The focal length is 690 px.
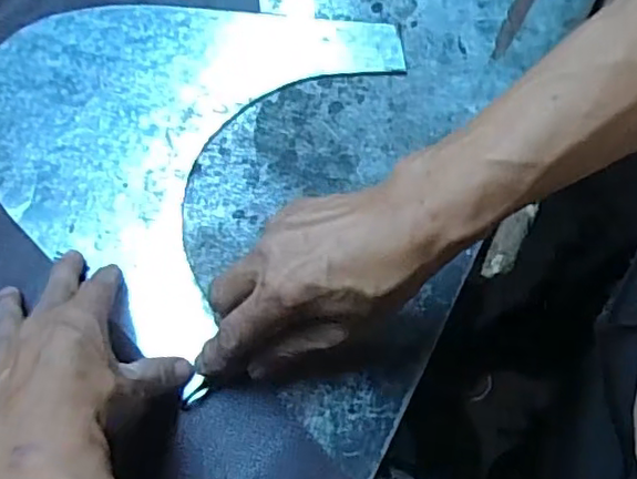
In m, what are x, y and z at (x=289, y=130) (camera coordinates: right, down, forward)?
(-0.020, -0.077, 0.492)

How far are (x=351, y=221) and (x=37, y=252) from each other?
0.722 ft

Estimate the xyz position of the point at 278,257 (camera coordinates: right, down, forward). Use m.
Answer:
(-0.020, 0.009, 0.351)

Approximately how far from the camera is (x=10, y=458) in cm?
26.8

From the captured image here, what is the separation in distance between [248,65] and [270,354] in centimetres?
23.4

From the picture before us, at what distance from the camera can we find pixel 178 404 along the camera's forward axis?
406 millimetres

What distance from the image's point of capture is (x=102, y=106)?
19.44 inches

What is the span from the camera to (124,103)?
0.496 metres

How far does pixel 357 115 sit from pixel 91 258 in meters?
0.208

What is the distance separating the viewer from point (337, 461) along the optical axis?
396 mm

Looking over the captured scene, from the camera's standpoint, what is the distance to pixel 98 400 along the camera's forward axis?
307 mm

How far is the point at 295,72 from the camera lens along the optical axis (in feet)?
1.678

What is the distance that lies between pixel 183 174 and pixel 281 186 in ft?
0.224

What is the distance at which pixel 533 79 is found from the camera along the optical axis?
1.110 feet

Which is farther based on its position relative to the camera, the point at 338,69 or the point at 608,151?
the point at 338,69

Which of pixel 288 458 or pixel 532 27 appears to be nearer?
pixel 288 458

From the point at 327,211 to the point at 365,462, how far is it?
148 millimetres

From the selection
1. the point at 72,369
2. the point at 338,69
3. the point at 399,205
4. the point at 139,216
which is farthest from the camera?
the point at 338,69

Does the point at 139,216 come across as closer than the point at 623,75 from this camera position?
No

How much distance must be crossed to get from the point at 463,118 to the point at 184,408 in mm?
273

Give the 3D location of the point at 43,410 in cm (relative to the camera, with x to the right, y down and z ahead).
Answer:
(-11.6, 7.2, 29.0)

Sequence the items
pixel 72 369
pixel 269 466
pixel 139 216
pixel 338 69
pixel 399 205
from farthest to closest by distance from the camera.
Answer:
pixel 338 69
pixel 139 216
pixel 269 466
pixel 399 205
pixel 72 369

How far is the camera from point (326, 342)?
1.210 ft
